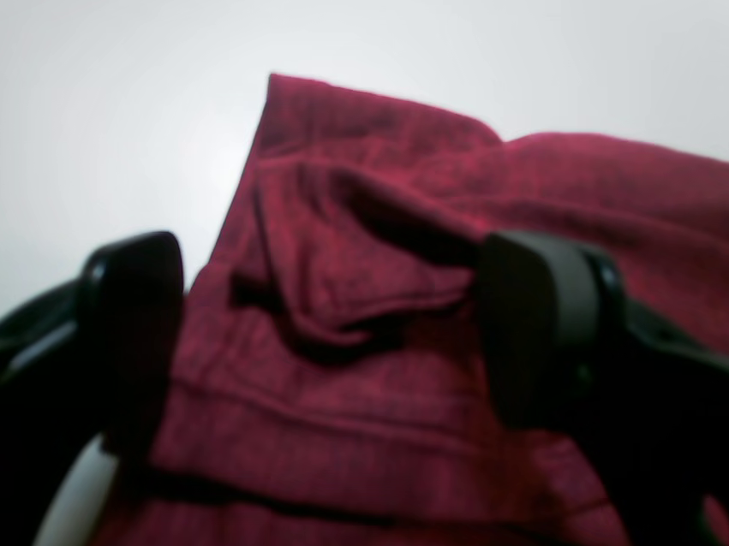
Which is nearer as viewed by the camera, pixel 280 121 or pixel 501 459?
pixel 501 459

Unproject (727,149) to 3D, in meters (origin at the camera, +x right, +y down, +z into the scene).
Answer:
(0.149, -0.051, 0.201)

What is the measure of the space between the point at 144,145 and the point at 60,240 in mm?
41

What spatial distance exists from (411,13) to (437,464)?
184 millimetres

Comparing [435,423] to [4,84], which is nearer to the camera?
[435,423]

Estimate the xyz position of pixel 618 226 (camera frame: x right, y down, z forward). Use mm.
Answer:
(77, -14, 147)

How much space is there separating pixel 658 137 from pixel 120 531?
228 millimetres

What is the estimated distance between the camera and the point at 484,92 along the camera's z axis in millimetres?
192

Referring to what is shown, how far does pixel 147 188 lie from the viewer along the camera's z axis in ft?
0.474

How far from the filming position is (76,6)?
173 millimetres

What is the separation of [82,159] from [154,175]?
0.077 feet

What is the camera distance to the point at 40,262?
0.421ft

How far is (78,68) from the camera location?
0.160 metres

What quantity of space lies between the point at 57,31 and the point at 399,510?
196 millimetres

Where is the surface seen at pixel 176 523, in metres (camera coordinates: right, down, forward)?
(-0.040, 0.053, 0.095)

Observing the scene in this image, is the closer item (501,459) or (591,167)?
(501,459)

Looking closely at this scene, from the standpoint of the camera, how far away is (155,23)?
17.6 cm

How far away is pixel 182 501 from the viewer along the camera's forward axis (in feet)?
0.319

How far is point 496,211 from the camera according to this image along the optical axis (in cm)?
14.4

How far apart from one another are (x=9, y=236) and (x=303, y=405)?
0.101 metres

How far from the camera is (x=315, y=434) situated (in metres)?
0.104
